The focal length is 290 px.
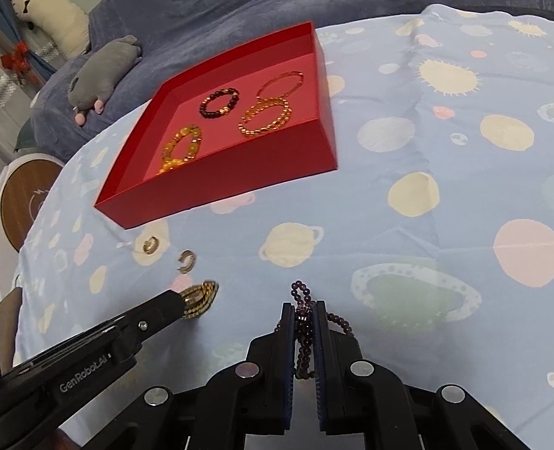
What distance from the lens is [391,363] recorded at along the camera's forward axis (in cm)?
12.9

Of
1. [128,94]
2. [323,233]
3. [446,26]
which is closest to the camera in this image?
[323,233]

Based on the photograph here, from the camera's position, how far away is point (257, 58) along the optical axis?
36.3cm

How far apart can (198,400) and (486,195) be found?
190 mm

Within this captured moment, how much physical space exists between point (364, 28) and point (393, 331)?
1.383 feet

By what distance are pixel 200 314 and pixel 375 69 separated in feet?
0.96

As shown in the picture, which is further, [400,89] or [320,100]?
[400,89]

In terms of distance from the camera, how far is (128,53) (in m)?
1.07

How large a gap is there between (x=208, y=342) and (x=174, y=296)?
40mm

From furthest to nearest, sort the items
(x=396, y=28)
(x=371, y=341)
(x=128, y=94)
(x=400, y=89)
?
(x=128, y=94), (x=396, y=28), (x=400, y=89), (x=371, y=341)

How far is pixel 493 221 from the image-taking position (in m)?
0.14

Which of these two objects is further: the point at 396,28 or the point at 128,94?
the point at 128,94

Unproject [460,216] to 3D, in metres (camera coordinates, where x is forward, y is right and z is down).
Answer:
(0.155, 0.111, -0.007)

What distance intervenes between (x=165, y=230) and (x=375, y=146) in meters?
0.20

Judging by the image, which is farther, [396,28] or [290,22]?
[290,22]

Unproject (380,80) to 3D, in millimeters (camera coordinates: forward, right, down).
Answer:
(261, 102, -149)

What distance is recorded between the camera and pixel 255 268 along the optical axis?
197mm

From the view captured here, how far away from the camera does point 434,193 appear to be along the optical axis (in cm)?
17.0

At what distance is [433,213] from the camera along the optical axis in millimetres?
163

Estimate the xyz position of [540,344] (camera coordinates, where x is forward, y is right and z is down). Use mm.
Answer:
(95, 134, 60)

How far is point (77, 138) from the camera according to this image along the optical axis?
1.03 meters

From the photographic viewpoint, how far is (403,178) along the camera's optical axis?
0.19 m

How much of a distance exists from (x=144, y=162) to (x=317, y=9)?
0.72 metres
